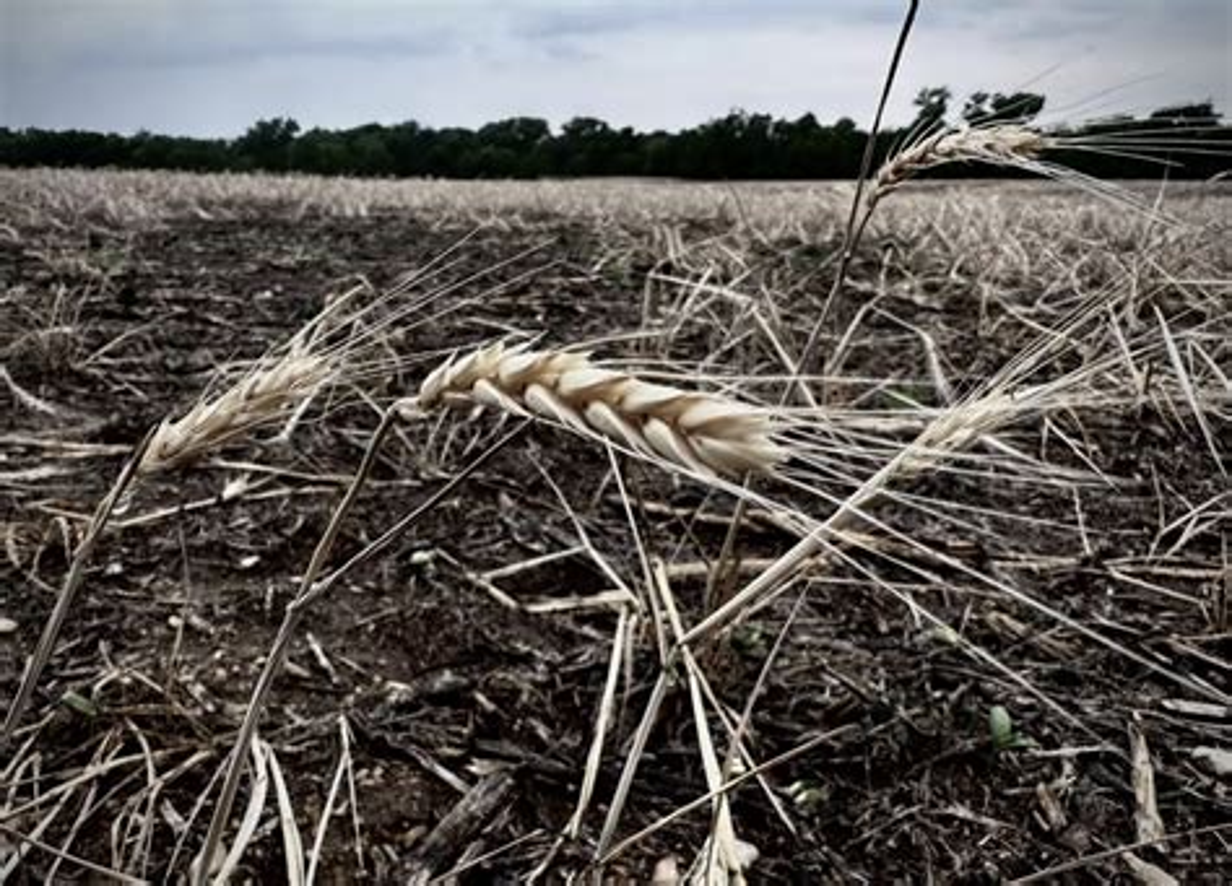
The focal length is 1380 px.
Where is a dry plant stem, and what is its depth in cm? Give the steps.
Position in the image: (287, 648)
Edge pixels: (198, 882), (391, 409)
Span in the image = √((391 - 198)² + (882 - 409)²) = 511 px
Real span ≈ 12.0 cm
Depth = focal length · real span / span in the image = 1380 · 12.0 / 511 = 32.4 cm
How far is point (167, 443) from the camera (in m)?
0.348
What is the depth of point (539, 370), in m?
0.313
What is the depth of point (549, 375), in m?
0.311
